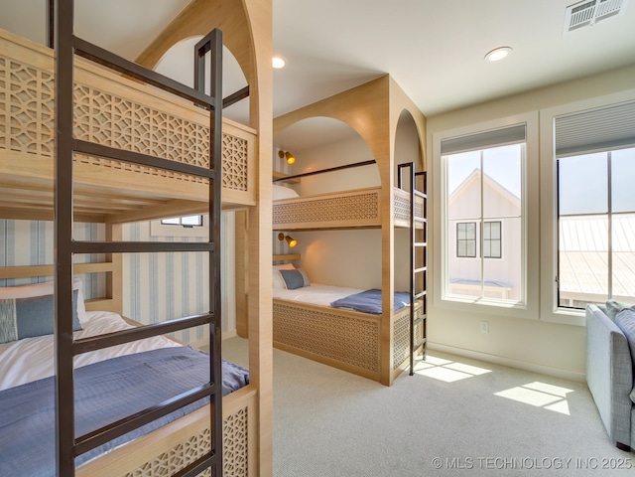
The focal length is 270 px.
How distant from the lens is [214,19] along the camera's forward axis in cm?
160

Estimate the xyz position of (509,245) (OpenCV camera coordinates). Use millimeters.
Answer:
(2147, 83, 3031)

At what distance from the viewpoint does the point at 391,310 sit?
101 inches

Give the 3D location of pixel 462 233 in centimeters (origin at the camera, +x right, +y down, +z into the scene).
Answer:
(178, -7, 332)

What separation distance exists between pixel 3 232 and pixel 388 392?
3468 millimetres

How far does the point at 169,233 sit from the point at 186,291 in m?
0.75

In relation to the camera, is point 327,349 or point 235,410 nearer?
point 235,410

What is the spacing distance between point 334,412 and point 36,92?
240 cm

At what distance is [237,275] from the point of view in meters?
3.86

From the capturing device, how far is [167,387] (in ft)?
4.04

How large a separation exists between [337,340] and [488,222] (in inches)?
86.5

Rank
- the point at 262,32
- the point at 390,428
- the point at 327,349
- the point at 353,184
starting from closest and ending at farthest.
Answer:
the point at 262,32 < the point at 390,428 < the point at 327,349 < the point at 353,184

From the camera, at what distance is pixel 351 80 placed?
2.67 m

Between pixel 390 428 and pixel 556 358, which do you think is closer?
pixel 390 428

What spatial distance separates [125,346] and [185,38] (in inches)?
80.2

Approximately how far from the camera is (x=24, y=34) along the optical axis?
1.97m

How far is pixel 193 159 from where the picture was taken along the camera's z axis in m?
1.05

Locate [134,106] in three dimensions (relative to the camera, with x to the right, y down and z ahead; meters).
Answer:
(-0.62, -0.44, 0.91)

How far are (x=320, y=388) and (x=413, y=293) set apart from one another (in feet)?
4.21

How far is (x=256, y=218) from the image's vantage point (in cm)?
133

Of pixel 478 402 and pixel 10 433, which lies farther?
pixel 478 402

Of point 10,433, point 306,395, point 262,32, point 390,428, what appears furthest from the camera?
point 306,395

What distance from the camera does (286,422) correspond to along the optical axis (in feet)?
6.52
